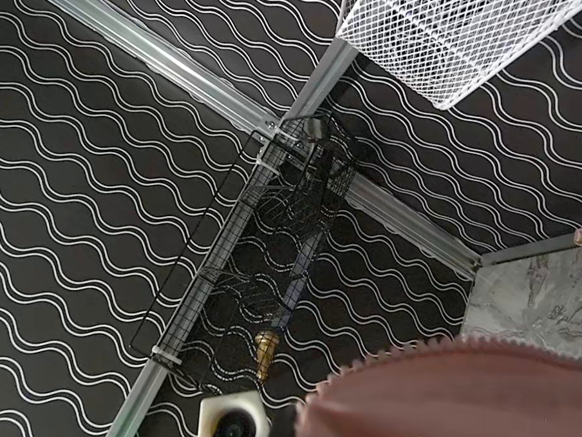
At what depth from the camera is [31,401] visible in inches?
21.67

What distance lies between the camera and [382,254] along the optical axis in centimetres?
76.1

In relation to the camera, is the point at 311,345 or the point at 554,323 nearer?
the point at 554,323

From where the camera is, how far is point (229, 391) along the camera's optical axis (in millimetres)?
630

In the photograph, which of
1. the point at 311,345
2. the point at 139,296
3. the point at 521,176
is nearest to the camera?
the point at 521,176

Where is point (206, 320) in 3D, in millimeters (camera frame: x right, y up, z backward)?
(-122, -135, -639)

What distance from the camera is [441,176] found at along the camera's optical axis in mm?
654

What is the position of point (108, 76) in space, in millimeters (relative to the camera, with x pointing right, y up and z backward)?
(-288, 212, -678)

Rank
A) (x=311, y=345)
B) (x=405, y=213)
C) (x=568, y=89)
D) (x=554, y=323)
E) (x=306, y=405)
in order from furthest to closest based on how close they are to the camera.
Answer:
(x=405, y=213), (x=311, y=345), (x=554, y=323), (x=568, y=89), (x=306, y=405)

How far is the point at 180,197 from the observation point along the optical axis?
26.25 inches

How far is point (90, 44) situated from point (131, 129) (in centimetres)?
14.9

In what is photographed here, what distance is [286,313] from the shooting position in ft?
1.75

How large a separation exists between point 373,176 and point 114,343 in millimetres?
461

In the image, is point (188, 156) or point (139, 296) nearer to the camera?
point (139, 296)

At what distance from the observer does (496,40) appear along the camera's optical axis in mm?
268

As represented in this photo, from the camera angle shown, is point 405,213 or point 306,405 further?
point 405,213

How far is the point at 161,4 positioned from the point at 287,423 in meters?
0.66

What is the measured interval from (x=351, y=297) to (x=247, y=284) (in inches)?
7.04

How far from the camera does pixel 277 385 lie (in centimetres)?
65.3

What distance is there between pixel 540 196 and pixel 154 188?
55.4 cm

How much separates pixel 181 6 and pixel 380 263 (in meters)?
0.50

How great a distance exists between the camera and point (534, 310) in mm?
573

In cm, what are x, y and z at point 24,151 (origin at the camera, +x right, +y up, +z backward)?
(-37.4, 8.9, -61.0)
